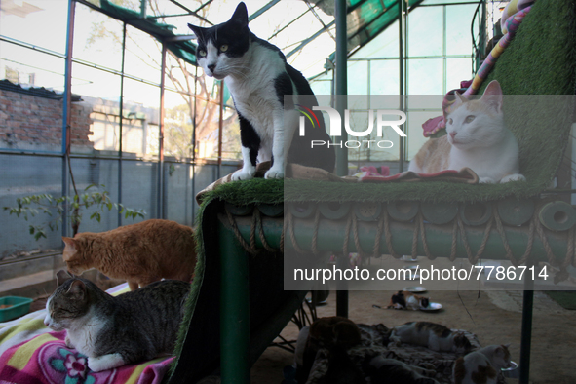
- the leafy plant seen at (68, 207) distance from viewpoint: 345.6 centimeters
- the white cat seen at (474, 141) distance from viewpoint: 117.7 centimeters
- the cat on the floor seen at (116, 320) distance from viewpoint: 124.2 centimeters
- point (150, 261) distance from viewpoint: 170.4 centimeters
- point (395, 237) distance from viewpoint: 95.8 centimeters
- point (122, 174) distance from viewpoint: 436.2 centimeters
